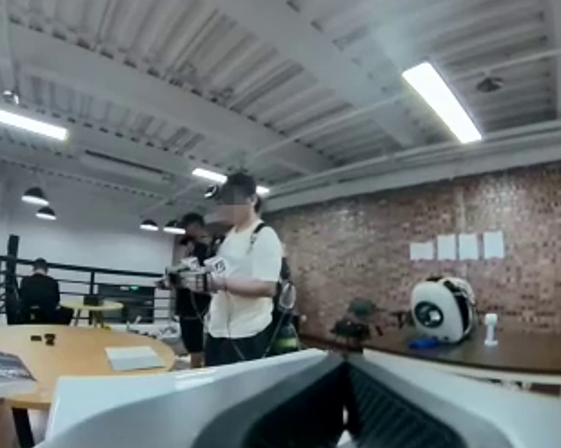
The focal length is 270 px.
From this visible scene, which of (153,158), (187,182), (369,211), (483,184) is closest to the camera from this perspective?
(483,184)

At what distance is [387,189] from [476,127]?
170.1cm

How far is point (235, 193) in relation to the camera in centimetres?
136.4

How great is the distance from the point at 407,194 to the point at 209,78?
2.589 meters

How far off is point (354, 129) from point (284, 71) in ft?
4.050

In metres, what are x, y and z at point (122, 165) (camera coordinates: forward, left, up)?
(3.941, 2.385, 0.848)

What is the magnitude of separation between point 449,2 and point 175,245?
5131 millimetres

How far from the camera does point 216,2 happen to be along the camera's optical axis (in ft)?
4.406

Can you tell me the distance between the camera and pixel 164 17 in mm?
1741

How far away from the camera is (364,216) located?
3.606 m

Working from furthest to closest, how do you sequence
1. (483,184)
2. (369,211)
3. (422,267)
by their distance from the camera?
1. (369,211)
2. (422,267)
3. (483,184)

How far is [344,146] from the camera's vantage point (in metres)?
3.577

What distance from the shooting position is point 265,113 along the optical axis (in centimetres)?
300.2

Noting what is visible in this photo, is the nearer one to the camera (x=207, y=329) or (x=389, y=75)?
(x=207, y=329)

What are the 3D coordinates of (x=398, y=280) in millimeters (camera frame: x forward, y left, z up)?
(3054, -1404, -692)

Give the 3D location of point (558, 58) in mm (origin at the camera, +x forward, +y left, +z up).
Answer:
(1165, -1946, 1240)

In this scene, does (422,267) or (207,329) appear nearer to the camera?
(207,329)

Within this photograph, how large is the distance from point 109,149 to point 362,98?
11.600 feet

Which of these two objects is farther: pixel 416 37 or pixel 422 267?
pixel 422 267

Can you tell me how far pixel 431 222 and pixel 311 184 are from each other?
1.903 m

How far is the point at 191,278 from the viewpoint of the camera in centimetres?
117.4

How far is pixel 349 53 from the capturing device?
1938 millimetres

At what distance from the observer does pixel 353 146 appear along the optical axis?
11.638ft
